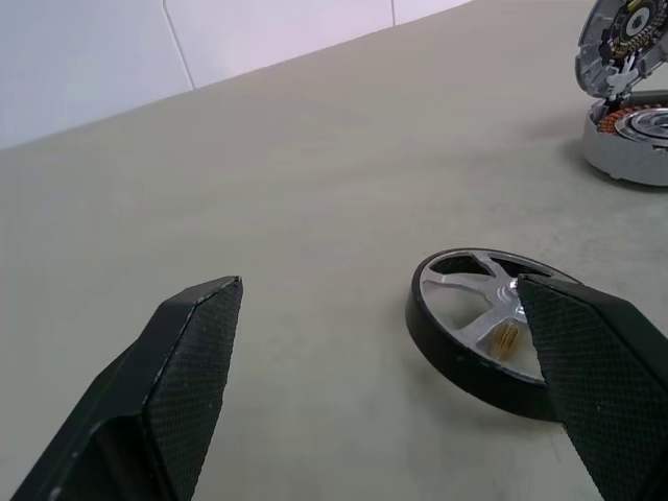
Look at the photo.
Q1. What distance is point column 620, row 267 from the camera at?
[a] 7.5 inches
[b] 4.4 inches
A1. a

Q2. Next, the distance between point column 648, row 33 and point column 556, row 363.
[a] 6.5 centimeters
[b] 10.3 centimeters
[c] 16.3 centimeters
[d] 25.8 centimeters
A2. d

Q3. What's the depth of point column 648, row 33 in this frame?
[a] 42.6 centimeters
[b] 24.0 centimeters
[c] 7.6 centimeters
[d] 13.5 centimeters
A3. b

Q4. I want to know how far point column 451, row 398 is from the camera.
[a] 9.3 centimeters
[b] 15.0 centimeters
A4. b

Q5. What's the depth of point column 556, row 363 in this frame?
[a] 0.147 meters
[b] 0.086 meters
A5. b

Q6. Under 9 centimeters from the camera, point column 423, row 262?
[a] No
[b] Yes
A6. a

